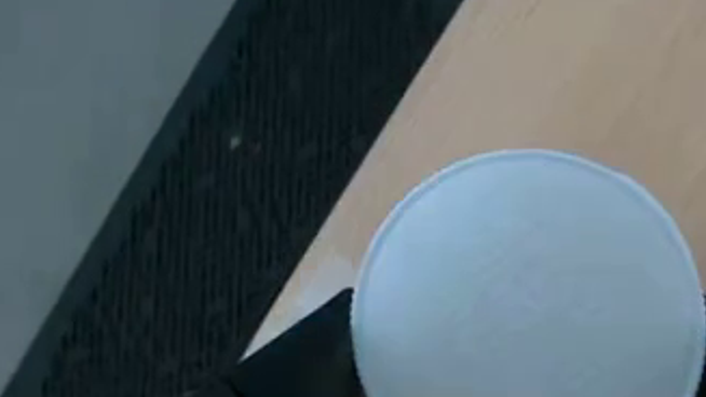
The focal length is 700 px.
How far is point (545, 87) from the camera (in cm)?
18.5
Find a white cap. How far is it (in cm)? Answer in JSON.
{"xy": [532, 311], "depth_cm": 8.6}
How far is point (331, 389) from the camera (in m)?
0.081
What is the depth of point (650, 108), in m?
0.181
